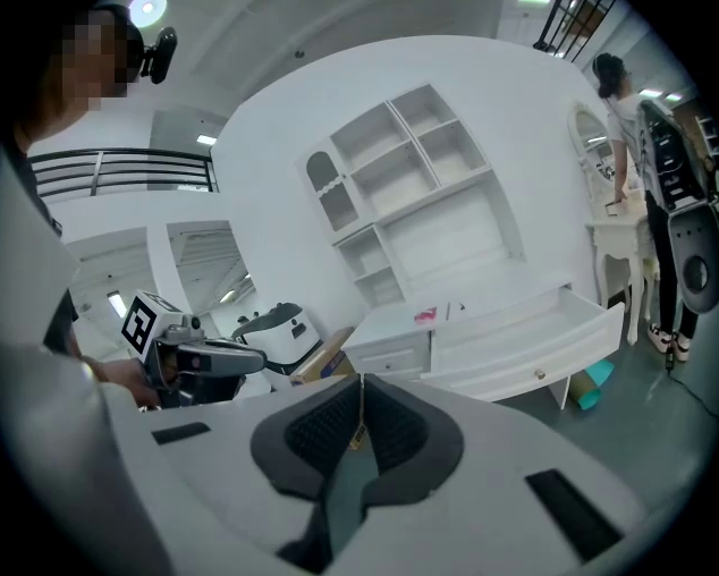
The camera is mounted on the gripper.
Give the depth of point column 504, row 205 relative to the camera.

Approximately 0.69 m.

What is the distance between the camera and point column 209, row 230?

Estimated at 1.75 m.

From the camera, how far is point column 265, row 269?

It's 1.73 m away.

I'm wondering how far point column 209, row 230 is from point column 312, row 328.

It comes to 1.92 m.

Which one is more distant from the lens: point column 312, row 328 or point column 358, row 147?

Point column 312, row 328 is the more distant one.

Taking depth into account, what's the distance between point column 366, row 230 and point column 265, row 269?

Around 1.31 m, point to point.

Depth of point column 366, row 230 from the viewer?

It's roughly 0.99 m from the lens.

